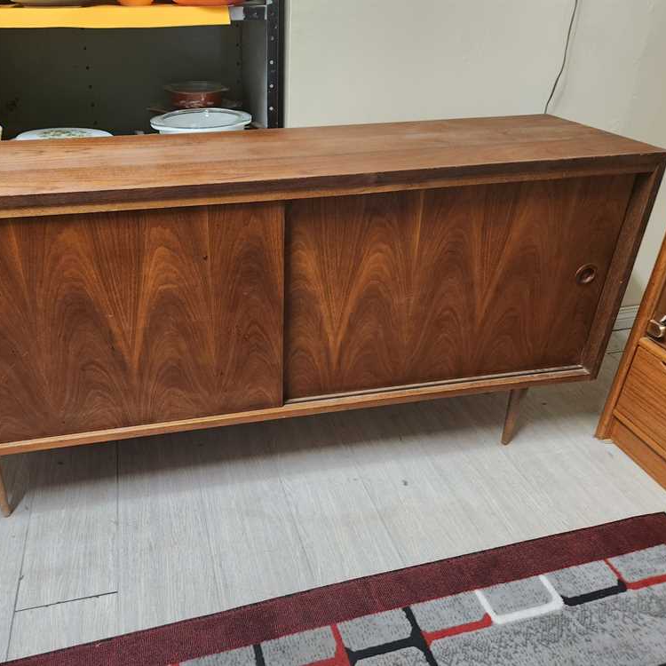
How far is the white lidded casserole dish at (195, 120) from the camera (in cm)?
131.6
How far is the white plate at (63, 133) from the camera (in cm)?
129.5
